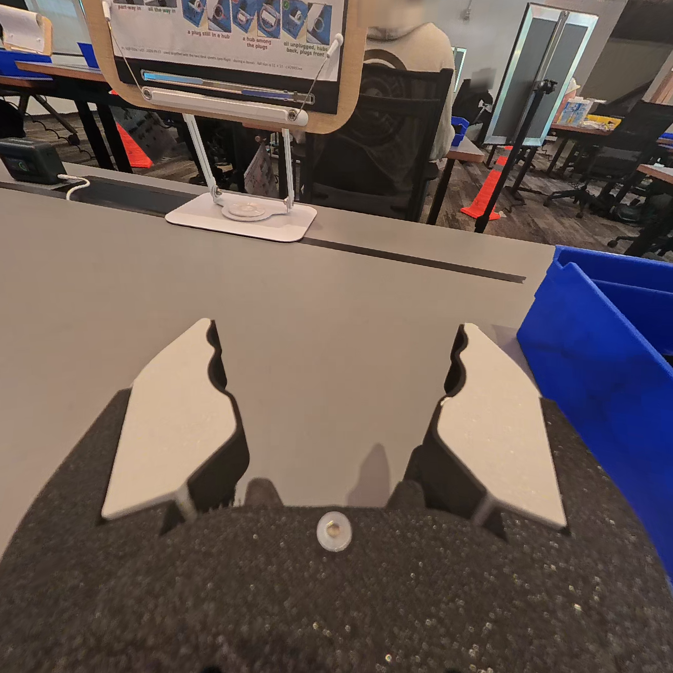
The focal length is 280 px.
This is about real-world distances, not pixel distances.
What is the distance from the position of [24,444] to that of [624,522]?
11.63 inches

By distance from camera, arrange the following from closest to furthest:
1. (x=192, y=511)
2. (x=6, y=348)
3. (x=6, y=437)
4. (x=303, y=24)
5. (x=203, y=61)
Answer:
(x=192, y=511)
(x=6, y=437)
(x=6, y=348)
(x=303, y=24)
(x=203, y=61)

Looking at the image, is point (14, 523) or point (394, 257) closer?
point (14, 523)

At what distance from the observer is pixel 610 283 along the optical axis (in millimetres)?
273

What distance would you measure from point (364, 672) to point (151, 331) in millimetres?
303

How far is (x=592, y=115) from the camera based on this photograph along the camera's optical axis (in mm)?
3430

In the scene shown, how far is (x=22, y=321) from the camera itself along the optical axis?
0.265 m

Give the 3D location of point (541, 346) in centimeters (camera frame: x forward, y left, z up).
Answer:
(26.9, -19.5, -0.9)

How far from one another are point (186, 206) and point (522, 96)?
104.6cm

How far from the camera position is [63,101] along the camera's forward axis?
12.724 feet

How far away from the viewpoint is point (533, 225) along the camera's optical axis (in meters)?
2.926

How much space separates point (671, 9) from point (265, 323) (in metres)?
9.330

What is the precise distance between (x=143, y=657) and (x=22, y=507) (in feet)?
0.679

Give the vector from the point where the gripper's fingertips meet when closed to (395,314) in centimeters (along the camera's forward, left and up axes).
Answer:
(18.7, -6.9, 1.6)

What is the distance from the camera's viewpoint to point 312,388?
24.3 cm

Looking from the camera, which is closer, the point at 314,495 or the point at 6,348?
the point at 314,495

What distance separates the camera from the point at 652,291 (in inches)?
10.58

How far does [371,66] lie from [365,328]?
941 millimetres

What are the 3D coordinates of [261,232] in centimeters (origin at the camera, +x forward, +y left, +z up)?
(44.8, 11.9, 16.5)

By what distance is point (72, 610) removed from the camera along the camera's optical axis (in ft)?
0.141

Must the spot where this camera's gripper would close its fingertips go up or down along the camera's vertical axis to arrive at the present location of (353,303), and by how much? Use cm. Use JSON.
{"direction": "up", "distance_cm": 3.1}

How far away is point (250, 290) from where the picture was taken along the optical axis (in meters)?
0.339

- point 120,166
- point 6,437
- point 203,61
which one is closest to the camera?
point 6,437

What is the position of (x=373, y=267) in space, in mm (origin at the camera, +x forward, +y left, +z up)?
(410, -53, 100)

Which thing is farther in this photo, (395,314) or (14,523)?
(395,314)

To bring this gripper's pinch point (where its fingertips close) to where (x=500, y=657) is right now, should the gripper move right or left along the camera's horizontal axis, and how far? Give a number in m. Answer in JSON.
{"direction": "right", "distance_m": 0.021}

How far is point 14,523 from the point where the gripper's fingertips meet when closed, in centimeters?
21.0
